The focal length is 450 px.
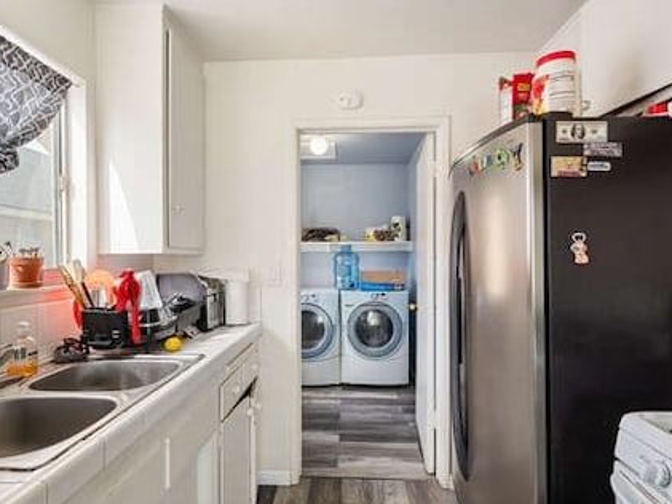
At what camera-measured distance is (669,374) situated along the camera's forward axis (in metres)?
1.36

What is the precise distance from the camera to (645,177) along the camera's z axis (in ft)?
4.50

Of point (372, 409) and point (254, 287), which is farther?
point (372, 409)

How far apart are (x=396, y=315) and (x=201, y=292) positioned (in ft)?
8.03

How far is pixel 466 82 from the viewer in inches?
96.2

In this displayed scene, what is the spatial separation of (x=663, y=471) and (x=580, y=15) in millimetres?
1891

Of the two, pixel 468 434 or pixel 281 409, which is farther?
pixel 281 409

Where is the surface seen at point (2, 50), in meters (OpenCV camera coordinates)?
(-1.11, -0.67, 1.48)

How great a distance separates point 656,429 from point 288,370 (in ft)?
5.93

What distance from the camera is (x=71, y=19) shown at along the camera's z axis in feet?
5.97

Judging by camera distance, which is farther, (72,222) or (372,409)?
(372,409)

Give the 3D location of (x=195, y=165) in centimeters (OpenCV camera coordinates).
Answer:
(-74, -45, 233)

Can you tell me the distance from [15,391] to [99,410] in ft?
0.97

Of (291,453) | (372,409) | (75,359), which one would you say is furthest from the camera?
(372,409)

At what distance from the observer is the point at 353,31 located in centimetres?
218

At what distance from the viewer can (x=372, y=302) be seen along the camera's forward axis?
429cm

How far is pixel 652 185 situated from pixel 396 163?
361 cm

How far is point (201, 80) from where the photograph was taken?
2.45 meters

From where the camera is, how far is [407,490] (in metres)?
2.40

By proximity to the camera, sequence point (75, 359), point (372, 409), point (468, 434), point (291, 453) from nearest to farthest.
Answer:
point (75, 359) → point (468, 434) → point (291, 453) → point (372, 409)

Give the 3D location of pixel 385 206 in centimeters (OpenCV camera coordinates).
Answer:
(53, -49, 491)

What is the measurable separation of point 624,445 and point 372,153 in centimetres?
371

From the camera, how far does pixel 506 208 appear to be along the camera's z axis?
4.98ft
